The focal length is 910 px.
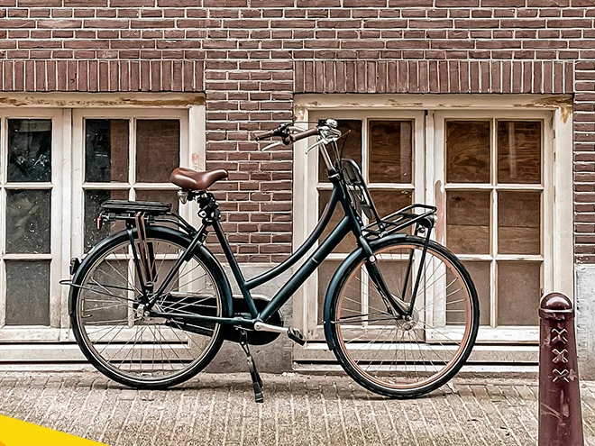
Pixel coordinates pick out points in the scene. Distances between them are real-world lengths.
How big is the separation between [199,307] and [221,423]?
36.0 inches

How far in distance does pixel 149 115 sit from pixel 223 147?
1.99 feet

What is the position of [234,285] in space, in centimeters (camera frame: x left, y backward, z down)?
(43, -620, 42)

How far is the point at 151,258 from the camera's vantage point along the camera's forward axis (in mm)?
5856

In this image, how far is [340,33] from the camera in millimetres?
6248

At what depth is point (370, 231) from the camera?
5.73 metres

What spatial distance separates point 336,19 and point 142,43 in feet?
4.39

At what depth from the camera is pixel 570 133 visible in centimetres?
631

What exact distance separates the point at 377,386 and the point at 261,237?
52.1 inches

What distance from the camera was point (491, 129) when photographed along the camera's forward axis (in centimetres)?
648

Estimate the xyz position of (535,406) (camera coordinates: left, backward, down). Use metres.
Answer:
(-1.46, -5.61, 1.13)

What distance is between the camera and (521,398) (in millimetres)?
5818

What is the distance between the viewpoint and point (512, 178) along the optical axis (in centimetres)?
651

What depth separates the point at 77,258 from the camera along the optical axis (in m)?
6.10

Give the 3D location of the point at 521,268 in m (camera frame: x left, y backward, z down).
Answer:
(-1.60, -6.54, 0.32)

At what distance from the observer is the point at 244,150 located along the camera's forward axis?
626 cm

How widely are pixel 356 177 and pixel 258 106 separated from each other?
95cm

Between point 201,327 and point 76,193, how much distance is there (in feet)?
4.69
